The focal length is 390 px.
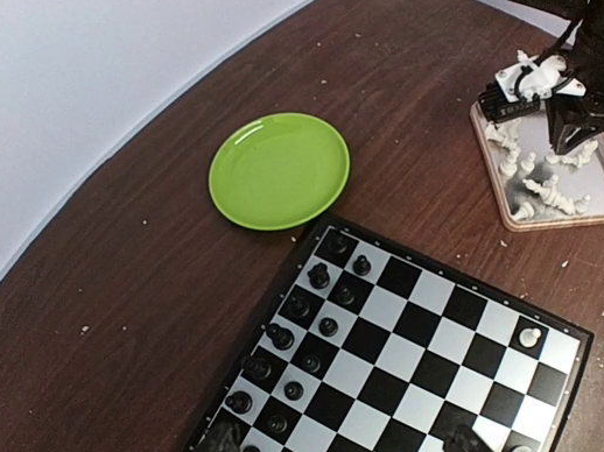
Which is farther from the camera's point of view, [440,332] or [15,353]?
[15,353]

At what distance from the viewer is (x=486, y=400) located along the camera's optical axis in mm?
269

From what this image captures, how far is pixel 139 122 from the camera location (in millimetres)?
522

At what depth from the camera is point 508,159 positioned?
379 mm

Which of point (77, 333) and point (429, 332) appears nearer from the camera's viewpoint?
point (429, 332)

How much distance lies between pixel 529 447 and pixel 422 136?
333 mm

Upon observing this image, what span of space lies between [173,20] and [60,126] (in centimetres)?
20.6

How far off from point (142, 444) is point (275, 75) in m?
0.467

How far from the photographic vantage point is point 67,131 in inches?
17.66

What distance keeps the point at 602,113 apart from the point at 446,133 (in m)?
0.185

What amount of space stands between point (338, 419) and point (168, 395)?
162mm

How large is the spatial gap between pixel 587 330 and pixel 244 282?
32.5 cm

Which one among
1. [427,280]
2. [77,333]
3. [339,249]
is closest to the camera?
[427,280]

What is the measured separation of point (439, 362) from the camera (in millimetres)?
291

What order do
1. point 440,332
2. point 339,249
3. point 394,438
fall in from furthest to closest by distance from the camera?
point 339,249 > point 440,332 > point 394,438

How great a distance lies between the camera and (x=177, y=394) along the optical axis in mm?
331

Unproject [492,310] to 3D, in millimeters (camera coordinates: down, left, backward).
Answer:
(72, -162, -303)

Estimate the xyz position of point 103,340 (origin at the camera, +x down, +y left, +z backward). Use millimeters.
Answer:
(118, 212, -369)

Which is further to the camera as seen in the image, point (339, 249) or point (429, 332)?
point (339, 249)

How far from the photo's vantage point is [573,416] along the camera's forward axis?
0.257 metres

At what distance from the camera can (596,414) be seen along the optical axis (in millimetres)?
252

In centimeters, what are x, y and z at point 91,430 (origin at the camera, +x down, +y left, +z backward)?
(20.3, 21.9, -32.5)

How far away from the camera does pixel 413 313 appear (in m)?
0.315
